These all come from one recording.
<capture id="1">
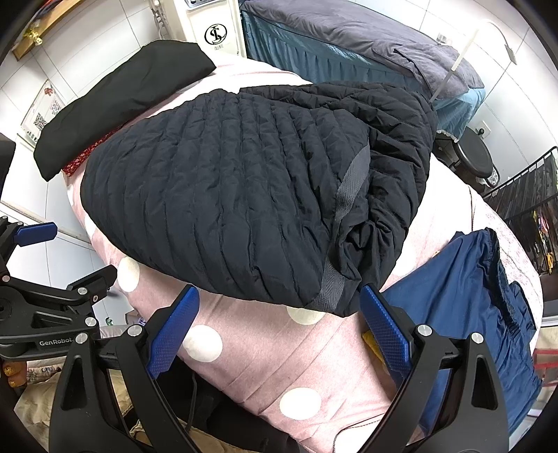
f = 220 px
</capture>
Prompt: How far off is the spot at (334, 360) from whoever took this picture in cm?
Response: 30 centimeters or so.

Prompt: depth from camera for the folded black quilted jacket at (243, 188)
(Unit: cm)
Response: The camera is 17 centimeters from the folded black quilted jacket at (243, 188).

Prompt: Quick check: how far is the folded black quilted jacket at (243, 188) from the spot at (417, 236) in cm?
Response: Close to 34 centimeters.

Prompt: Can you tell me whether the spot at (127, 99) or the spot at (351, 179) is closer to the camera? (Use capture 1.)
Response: That would be the spot at (351, 179).

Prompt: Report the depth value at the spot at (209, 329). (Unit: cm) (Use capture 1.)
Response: Looks like 32 centimeters.

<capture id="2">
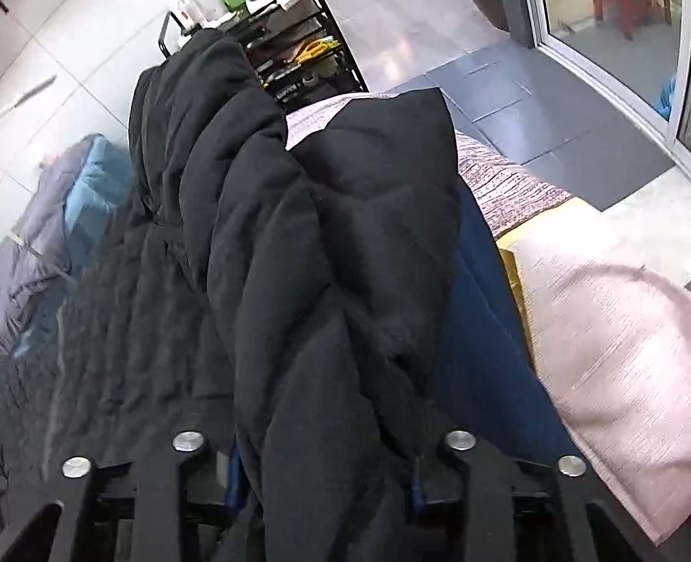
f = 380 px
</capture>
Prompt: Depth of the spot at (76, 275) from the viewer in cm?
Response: Roughly 85 centimeters.

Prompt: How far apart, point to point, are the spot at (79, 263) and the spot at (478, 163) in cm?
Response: 100 centimeters

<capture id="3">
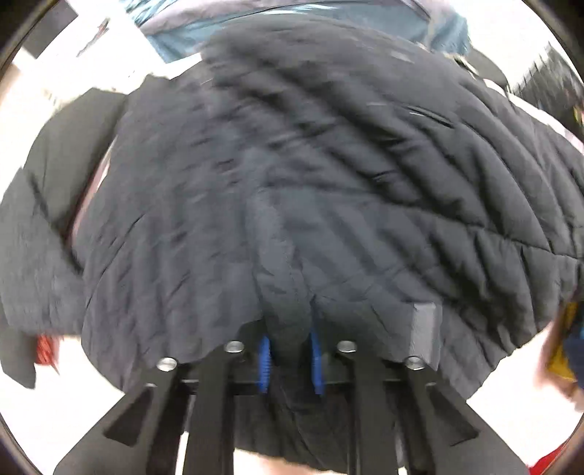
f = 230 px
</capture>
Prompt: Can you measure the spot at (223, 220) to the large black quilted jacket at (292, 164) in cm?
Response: That's roughly 5 centimeters.

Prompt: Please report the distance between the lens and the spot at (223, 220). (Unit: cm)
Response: About 13 centimeters from the camera.

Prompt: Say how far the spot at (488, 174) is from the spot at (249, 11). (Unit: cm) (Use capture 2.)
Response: It comes to 59 centimeters.

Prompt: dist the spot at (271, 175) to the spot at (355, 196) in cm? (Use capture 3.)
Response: approx 5 centimeters

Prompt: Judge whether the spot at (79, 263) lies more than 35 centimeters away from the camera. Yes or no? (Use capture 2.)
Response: Yes.

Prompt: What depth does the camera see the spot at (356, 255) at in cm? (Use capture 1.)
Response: About 15 centimeters.

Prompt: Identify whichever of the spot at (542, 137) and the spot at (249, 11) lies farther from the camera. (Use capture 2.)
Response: The spot at (542, 137) is further.

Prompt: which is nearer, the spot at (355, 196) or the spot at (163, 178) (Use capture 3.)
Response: The spot at (355, 196) is in front.

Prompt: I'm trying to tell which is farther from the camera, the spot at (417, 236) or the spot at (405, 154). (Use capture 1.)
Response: The spot at (417, 236).

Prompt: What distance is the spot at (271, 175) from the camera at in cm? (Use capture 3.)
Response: About 13 centimeters from the camera.

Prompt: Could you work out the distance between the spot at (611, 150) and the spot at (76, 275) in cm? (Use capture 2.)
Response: I'd say 166 centimeters.

